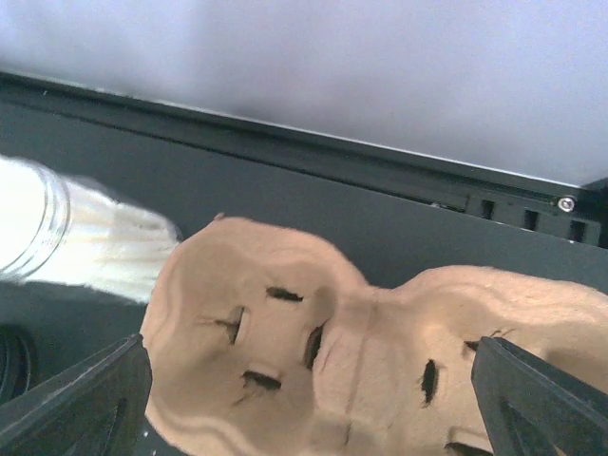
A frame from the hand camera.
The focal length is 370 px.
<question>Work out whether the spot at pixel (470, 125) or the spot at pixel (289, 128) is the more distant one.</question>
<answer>The spot at pixel (289, 128).</answer>
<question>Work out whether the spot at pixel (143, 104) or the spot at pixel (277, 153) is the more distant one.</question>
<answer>The spot at pixel (143, 104).</answer>
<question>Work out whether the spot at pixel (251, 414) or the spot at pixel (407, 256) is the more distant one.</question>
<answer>The spot at pixel (407, 256).</answer>
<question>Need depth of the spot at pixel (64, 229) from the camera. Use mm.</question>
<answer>Approximately 187 mm.</answer>
